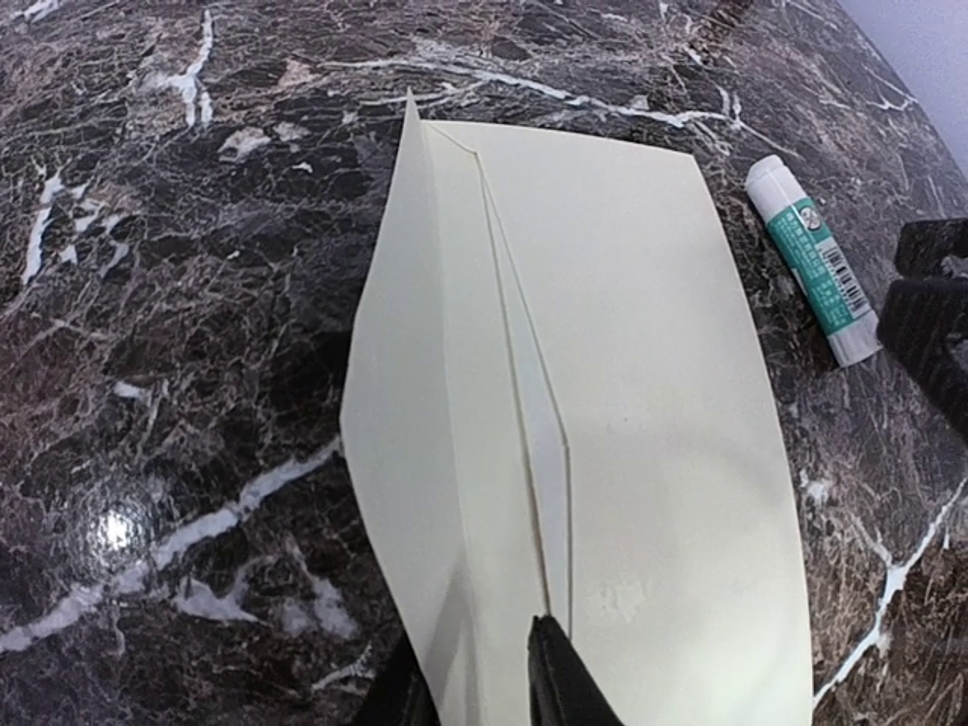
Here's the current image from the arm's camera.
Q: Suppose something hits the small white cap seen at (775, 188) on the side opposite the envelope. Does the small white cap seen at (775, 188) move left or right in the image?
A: left
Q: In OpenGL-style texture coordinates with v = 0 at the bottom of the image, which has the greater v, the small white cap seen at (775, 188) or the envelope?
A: the small white cap
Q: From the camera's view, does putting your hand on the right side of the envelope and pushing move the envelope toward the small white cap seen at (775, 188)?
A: no
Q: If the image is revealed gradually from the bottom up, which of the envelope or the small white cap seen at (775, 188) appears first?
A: the envelope
